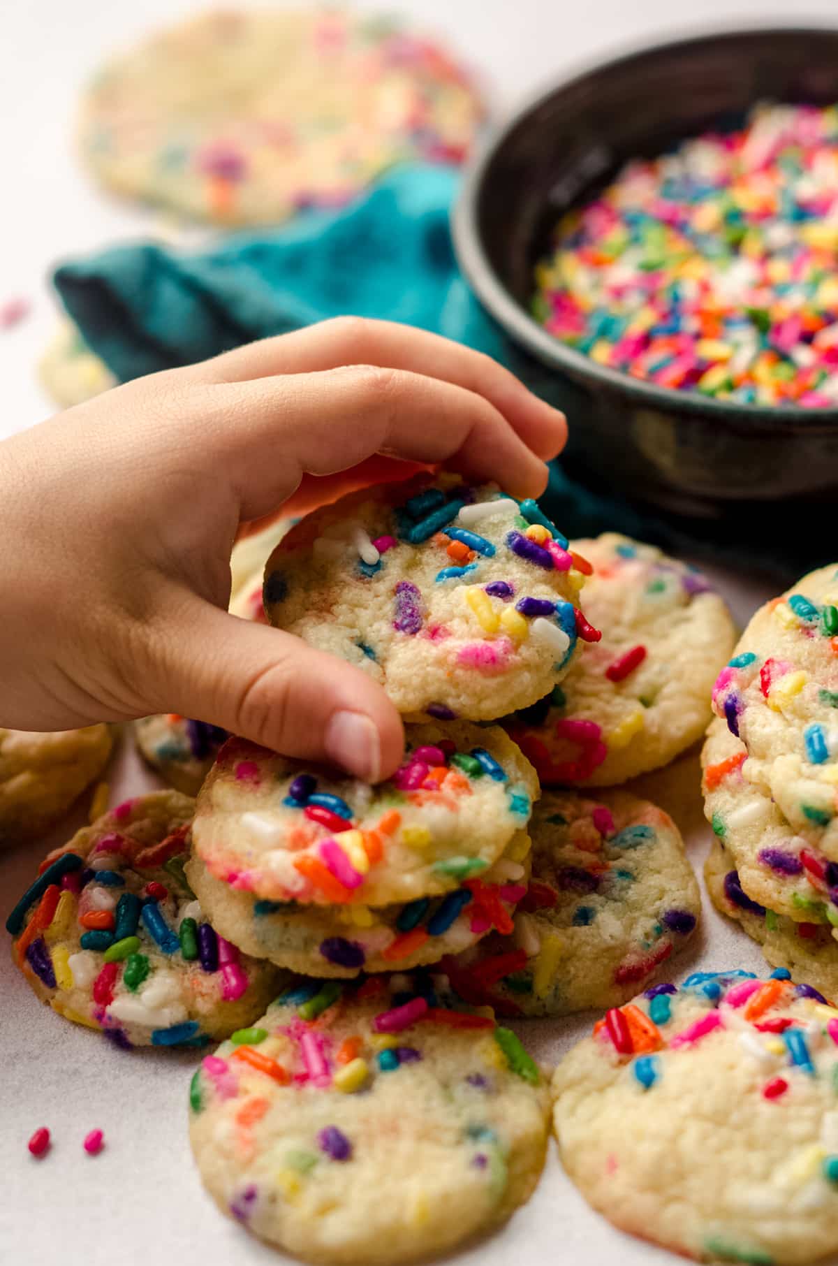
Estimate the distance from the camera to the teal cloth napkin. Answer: Around 35.9 cm.
